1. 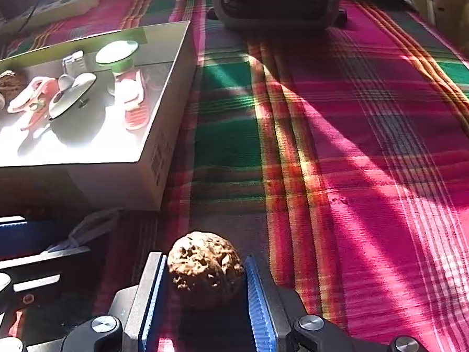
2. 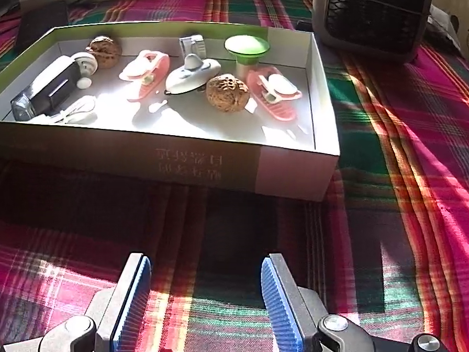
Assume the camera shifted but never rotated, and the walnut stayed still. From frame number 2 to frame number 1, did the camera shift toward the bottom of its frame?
no
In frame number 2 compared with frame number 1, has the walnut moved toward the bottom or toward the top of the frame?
toward the top
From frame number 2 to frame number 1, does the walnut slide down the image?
yes
